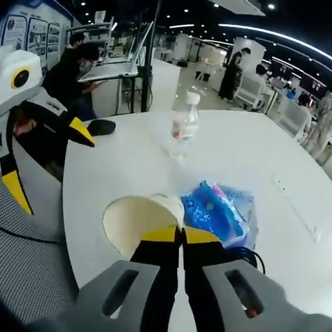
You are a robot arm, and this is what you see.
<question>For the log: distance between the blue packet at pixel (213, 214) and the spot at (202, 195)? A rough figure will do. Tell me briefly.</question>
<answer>~4 cm</answer>
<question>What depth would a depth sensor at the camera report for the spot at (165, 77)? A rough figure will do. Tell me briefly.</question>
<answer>Depth: 169 cm.</answer>
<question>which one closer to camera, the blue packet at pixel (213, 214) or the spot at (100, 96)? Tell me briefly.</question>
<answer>The blue packet at pixel (213, 214), it seems.</answer>
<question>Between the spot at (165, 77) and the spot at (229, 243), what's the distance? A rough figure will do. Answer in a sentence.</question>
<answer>That's roughly 198 cm.</answer>
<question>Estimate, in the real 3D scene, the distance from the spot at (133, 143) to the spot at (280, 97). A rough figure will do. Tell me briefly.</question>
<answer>~402 cm</answer>
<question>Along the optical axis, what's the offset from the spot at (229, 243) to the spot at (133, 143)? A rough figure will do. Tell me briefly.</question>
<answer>Around 20 cm, I think.</answer>
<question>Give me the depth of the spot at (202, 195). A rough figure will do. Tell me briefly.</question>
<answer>Close to 28 cm.</answer>
